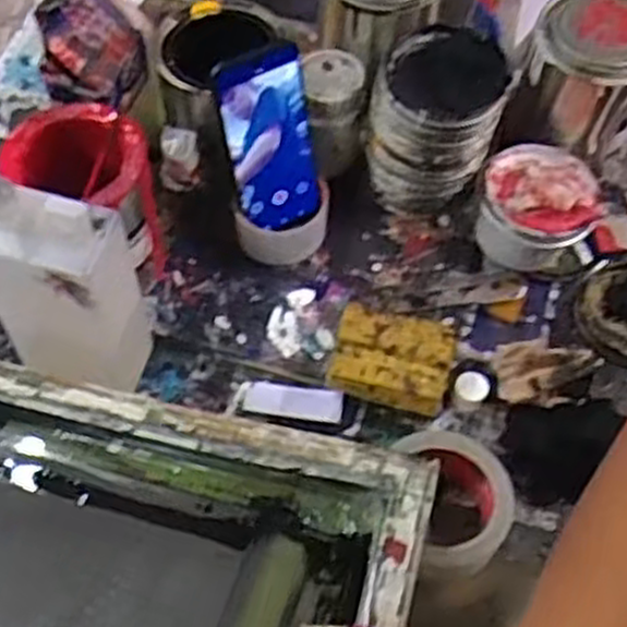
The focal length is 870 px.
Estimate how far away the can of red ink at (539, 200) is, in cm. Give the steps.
Edges: (477, 209), (603, 208)
Actual size across the view ≈ 11.1 cm
Apparent size = √((603 - 477)² + (209 - 208)²) = 126 px
Depth = focal length × actual size / apparent size = 870 × 11.1 / 126 = 76.6 cm
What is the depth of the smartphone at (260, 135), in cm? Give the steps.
Edges: (252, 52), (285, 230)
Actual size across the view ≈ 14.7 cm
Apparent size = √((285 - 252)² + (230 - 52)²) = 181 px
Depth = focal length × actual size / apparent size = 870 × 14.7 / 181 = 70.7 cm
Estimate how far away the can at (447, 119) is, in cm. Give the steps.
Edges: (465, 26), (397, 213)
Actual size across the view ≈ 17.0 cm
Apparent size = √((465 - 397)² + (213 - 26)²) = 199 px
Depth = focal length × actual size / apparent size = 870 × 17.0 / 199 = 74.3 cm
